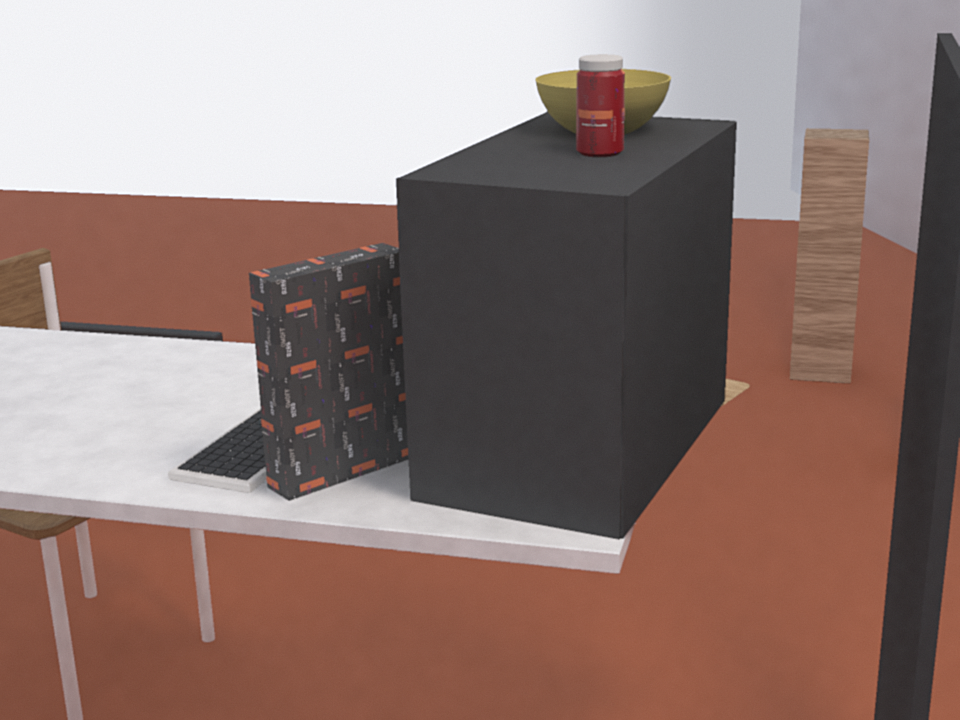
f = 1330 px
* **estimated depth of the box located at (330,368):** 5.7 feet
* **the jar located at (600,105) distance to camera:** 5.5 feet
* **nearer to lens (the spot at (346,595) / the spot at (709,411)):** The spot at (709,411)
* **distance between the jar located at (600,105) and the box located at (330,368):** 1.6 feet
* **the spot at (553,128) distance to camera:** 6.2 feet
